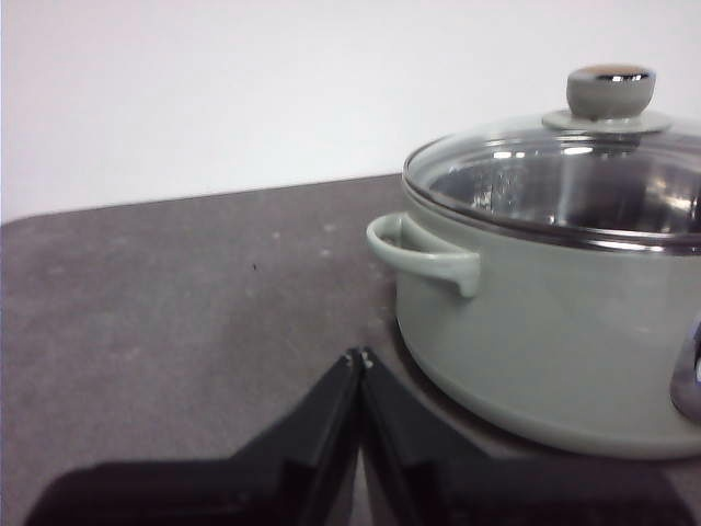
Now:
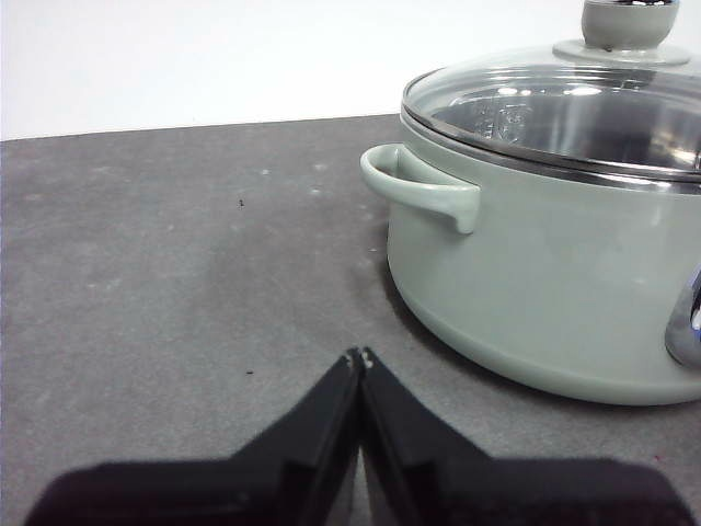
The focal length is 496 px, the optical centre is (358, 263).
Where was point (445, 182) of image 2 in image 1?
[446, 250]
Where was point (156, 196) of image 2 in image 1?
[173, 264]
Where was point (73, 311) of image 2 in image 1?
[95, 382]
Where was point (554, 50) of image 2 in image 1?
[543, 121]
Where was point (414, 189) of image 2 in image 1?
[417, 258]
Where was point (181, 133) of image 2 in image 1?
[196, 201]
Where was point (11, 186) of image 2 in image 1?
[35, 260]
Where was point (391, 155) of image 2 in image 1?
[395, 224]
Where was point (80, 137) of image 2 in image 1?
[101, 209]
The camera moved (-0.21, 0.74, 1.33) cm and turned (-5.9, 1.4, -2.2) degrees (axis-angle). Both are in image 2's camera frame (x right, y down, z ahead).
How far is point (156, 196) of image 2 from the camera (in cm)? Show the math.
Same point in image 1: (173, 264)
Lens distortion: small
Corrected for the turn = (173, 264) rotated by (5.9, -1.4, 2.2) degrees = (159, 205)
Parallax in y = 205 − 196 = 9 px, too small to triangulate
Depth by eye ≈ 52.1 cm
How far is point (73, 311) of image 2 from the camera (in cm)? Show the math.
Same point in image 1: (95, 382)
Lens distortion: small
Corrected for the turn = (95, 382) rotated by (5.9, -1.4, 2.2) degrees = (81, 320)
Parallax in y = 320 − 311 = 9 px, too small to triangulate
Depth by eye ≈ 34.9 cm
